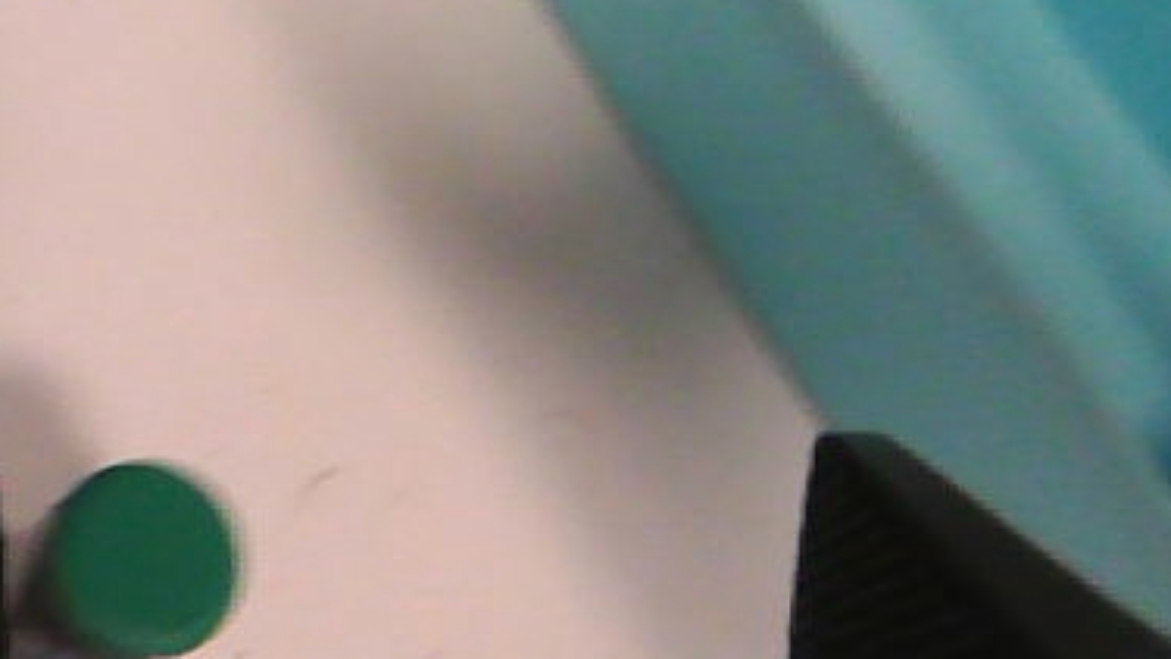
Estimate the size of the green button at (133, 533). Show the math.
Physical size ≈ 3.6 cm
Endpoints: (120, 465), (158, 655)
Size in pixels = √((158 − 120)² + (655 − 465)²) = 194 px
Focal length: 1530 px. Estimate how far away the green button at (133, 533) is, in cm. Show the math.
Distance from the camera = focal length × physical size ÷ size in pixels = 1530 × 3.6 ÷ 194 = 28.4 cm
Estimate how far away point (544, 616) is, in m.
0.408
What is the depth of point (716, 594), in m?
0.432
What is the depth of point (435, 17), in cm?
47.0
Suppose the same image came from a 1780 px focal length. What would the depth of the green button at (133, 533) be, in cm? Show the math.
Distance from the camera = focal length × physical size ÷ size in pixels = 1780 × 3.6 ÷ 194 = 33.0 cm
